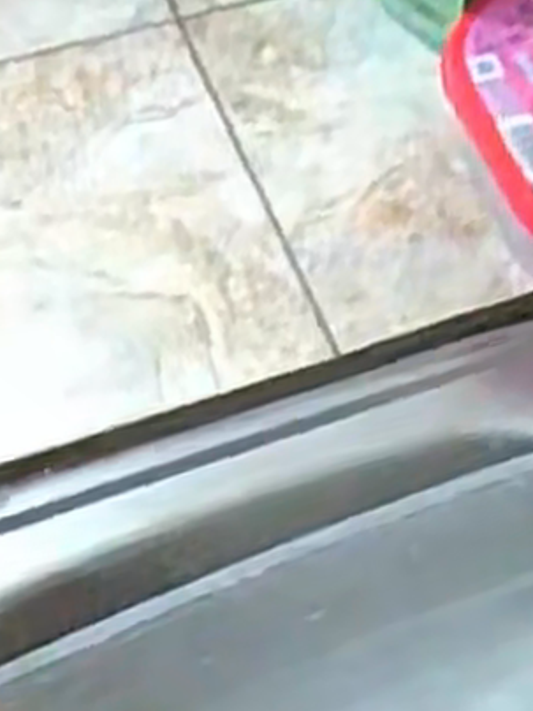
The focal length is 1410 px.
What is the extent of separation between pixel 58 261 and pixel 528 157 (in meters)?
0.191

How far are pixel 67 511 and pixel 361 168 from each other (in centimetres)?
19.2

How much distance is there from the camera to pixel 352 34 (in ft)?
2.100

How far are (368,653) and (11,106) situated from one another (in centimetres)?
27.9

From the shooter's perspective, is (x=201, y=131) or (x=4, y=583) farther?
(x=201, y=131)

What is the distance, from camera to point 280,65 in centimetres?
63.1

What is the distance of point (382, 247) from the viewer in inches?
22.92

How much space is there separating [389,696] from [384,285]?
174 millimetres

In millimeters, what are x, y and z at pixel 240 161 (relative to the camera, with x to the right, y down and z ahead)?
(-11, -82, 600)

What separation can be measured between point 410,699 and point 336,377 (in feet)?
0.479

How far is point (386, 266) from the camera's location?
22.76 inches

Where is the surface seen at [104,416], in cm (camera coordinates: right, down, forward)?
(-6.1, 2.3, 53.4)

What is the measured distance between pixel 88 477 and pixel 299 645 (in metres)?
0.111

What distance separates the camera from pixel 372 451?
558mm

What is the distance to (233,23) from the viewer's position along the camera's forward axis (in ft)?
2.102

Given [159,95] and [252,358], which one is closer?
[252,358]

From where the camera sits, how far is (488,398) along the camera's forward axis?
569 mm

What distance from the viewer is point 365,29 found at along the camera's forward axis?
64.1cm

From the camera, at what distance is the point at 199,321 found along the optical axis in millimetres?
556

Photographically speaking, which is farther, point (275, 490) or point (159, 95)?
point (159, 95)

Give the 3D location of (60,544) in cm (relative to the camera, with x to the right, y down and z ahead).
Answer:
(-7.7, 7.1, 53.4)
